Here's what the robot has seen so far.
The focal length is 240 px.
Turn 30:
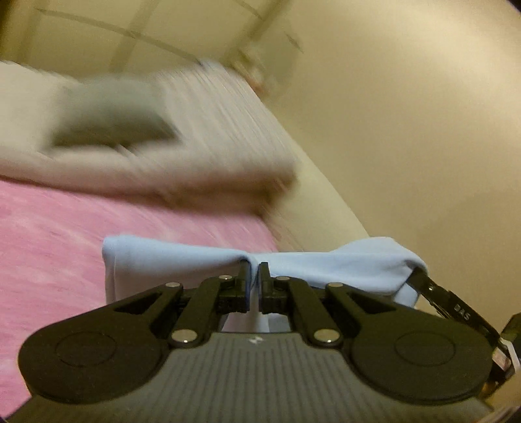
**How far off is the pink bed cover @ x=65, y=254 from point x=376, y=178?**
~101.4 cm

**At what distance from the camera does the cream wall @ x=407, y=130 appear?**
About 78.6 cm from the camera.

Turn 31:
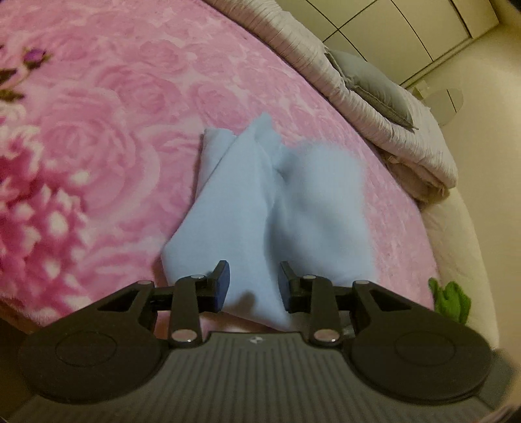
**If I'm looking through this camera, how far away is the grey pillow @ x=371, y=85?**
Depth: 77.9 cm.

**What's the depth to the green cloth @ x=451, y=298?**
Roughly 66.8 cm.

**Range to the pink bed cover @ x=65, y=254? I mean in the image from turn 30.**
Estimated at 43.6 cm.

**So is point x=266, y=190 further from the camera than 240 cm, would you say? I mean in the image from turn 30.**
no

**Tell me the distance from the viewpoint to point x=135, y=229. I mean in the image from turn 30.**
61.8 cm, roughly.

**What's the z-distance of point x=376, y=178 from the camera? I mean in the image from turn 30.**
85.9 cm, roughly.

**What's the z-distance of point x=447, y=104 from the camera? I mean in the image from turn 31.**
137.7 cm or so.

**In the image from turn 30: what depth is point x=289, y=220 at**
89.5 cm from the camera.

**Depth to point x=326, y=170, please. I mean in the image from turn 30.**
Approximately 100.4 cm.

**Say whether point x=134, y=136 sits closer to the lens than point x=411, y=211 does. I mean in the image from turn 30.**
yes

